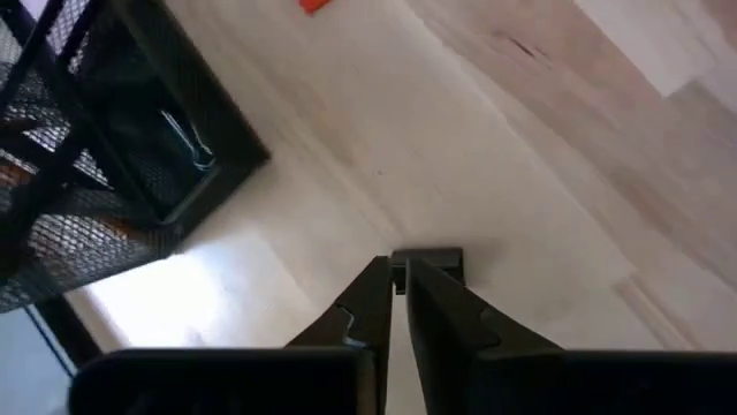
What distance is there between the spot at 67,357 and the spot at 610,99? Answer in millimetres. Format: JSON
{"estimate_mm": 358}
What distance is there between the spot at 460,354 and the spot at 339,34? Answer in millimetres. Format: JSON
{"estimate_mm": 139}
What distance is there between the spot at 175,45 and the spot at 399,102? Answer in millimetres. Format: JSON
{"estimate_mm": 122}
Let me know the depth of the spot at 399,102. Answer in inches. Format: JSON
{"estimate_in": 6.0}
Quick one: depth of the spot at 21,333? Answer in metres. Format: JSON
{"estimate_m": 0.279}
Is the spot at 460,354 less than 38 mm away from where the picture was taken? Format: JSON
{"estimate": false}
